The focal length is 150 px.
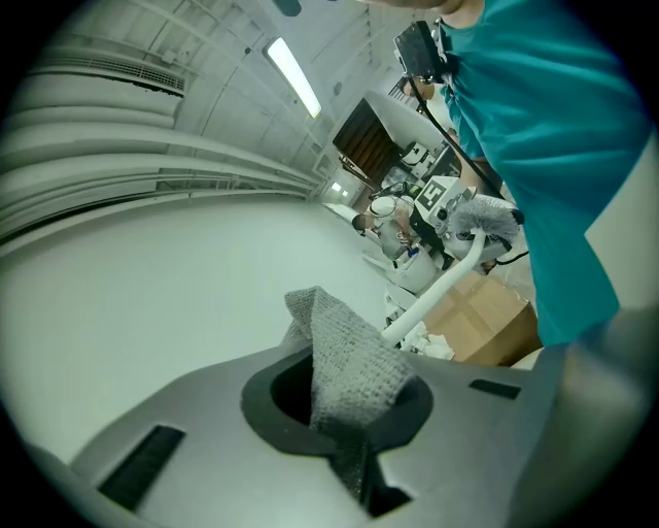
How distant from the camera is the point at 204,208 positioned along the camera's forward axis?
1.056 metres

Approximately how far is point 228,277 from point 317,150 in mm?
2862

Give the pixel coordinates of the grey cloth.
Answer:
(348, 361)

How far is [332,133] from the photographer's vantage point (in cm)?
245.7

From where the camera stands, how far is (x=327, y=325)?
8.4 cm

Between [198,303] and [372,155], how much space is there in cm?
447.5

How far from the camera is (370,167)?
3.770 metres

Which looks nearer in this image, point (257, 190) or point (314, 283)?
point (314, 283)

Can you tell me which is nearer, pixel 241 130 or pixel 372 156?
pixel 241 130

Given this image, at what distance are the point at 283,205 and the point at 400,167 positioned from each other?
114.32 inches

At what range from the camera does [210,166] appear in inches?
36.54

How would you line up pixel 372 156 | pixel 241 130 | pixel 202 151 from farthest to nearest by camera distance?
pixel 372 156 > pixel 241 130 > pixel 202 151

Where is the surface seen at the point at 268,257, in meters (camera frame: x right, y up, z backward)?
(-0.438, 0.036, -1.078)

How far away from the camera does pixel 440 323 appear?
766 mm

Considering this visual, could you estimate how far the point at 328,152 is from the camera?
2.958m

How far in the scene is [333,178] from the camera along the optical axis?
168.42 inches

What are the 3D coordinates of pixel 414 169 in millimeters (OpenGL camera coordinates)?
(1872, 2030, -2855)

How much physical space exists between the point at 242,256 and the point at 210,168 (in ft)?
2.602

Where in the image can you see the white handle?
(440, 291)
